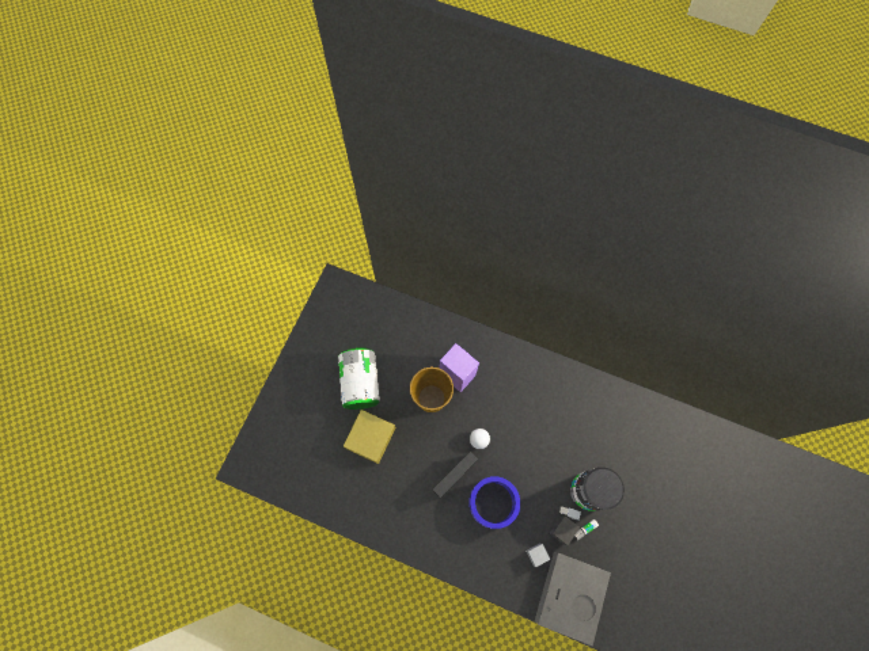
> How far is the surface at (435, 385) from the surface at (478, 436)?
Approx. 5.5 in.
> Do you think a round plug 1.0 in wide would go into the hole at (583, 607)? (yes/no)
Yes.
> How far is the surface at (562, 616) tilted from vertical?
Approx. 90 deg.
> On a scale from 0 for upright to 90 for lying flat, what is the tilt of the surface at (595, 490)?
Approx. 89 deg.
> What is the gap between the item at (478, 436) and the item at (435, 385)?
Approx. 3.0 in.
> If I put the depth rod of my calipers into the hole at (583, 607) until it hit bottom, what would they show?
Approx. 0.2 in.
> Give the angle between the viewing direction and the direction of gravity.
Approx. 18 deg.
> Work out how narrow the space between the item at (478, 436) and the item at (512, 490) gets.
Approx. 2.3 in.
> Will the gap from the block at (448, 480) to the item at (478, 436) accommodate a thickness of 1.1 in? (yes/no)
No.
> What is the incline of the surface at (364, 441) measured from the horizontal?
Approx. 0 deg.
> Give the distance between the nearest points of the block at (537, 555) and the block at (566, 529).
Approx. 1.1 in.
